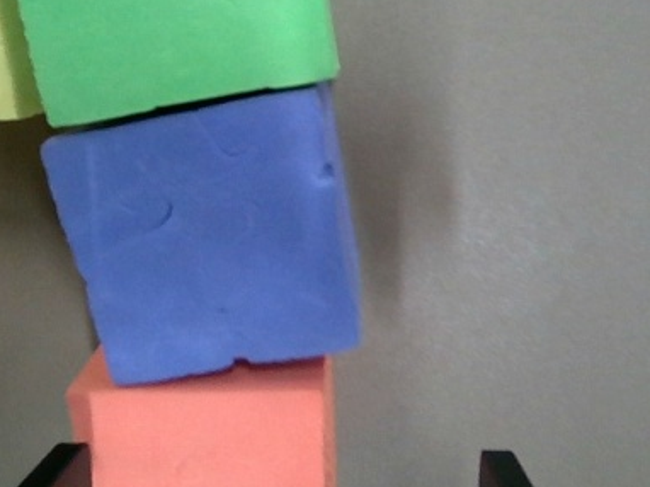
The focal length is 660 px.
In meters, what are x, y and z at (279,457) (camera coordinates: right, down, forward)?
(-0.011, 0.050, 0.156)

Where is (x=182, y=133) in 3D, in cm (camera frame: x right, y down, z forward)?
(-2.9, -2.3, 13.5)

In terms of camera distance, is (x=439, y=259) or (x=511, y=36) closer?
(x=511, y=36)

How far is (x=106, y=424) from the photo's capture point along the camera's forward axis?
0.154 m

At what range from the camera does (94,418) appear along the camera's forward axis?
0.154 meters

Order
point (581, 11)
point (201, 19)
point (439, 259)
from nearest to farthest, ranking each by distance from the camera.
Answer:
1. point (201, 19)
2. point (581, 11)
3. point (439, 259)

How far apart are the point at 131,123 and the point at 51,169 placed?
0.067ft

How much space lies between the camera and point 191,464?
6.18 inches

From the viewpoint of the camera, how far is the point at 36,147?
19.5cm

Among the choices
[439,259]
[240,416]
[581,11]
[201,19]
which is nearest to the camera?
[201,19]

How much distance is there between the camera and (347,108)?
189 mm

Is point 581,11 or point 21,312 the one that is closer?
point 581,11

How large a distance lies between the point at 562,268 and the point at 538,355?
0.030 m

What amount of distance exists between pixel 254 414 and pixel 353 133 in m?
0.085

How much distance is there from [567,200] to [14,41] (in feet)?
0.500

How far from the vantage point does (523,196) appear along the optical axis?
19.7 centimetres

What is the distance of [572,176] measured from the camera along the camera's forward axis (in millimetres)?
194

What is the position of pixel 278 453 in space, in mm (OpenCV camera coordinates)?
(-11, 49, 156)

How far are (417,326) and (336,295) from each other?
71 mm

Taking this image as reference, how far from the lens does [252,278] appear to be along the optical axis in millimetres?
145

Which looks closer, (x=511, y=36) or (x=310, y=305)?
(x=310, y=305)

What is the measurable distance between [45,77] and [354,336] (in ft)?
0.279

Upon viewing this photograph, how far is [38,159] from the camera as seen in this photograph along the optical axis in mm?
196
